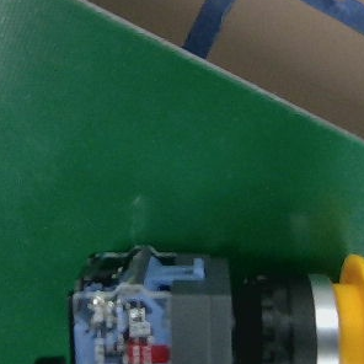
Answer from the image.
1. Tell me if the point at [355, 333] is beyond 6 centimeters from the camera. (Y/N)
Y
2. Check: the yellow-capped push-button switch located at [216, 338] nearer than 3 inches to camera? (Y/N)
N
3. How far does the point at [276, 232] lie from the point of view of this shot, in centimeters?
16.1
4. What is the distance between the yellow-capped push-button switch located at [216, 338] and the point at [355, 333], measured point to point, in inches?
1.5
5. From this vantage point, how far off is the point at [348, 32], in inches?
8.5
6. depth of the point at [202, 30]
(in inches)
8.4
